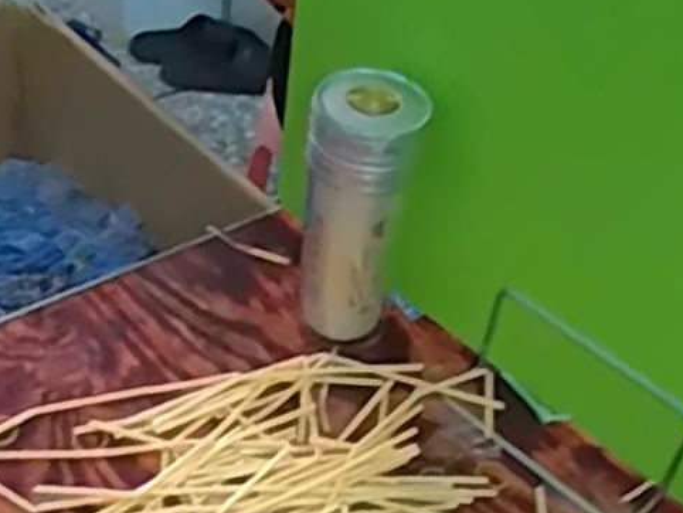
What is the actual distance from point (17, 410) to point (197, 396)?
4.37 inches

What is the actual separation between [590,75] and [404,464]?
38.7 centimetres

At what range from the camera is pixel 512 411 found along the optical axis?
0.70m

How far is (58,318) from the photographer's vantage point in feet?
2.40

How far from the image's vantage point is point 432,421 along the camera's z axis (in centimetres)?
68.9

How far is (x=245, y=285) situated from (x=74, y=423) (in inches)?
6.65

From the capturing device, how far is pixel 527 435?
0.69 meters

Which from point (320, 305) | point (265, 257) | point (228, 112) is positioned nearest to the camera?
point (320, 305)

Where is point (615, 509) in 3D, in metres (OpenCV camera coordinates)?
(0.172, 0.159, 0.660)

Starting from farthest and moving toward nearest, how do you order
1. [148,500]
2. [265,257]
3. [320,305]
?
[265,257]
[320,305]
[148,500]

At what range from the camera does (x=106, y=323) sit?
28.67 inches

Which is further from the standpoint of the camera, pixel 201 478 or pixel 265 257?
pixel 265 257

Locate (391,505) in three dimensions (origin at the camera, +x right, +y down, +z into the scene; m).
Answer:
(0.030, 0.149, 0.635)

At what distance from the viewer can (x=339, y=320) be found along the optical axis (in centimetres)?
72.0

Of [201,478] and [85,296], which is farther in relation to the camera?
[85,296]

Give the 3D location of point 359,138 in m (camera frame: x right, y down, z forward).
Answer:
(0.010, -0.067, 0.608)

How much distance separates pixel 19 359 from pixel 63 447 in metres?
0.08

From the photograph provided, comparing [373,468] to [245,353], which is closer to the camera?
[373,468]

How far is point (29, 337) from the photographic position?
71.5cm

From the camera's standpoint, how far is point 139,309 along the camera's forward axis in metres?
0.74

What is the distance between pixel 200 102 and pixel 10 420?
1441mm

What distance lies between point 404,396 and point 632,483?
15.7cm

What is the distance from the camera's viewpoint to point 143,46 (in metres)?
2.13
